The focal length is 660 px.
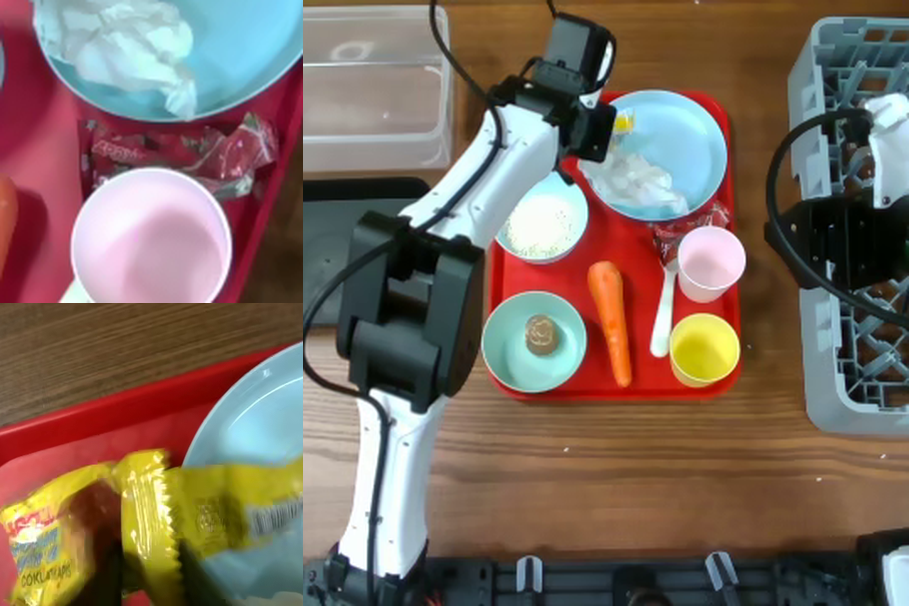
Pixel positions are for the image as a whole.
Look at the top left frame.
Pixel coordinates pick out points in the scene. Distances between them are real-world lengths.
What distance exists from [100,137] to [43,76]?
0.075 metres

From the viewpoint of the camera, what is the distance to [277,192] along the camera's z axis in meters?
0.391

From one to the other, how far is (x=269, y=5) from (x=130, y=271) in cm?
18.3

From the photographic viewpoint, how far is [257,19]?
0.418 meters

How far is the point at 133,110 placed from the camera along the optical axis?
0.406 meters

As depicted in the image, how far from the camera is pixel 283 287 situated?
37.6 centimetres

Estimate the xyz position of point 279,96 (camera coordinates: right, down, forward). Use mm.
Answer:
(73, -31, 403)

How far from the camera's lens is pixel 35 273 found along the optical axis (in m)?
0.403

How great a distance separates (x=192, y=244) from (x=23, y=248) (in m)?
0.123

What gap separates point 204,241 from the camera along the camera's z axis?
0.329 meters

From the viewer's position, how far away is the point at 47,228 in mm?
410

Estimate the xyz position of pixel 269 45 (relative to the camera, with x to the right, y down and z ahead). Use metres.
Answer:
(0.068, -0.062, 0.411)

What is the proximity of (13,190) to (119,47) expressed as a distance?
0.108 metres

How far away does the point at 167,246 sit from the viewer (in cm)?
36.4

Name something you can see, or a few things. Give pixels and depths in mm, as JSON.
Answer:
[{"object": "crumpled white tissue", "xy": [114, 5], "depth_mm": 405}, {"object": "red wrapper", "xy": [175, 153], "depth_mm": 386}]
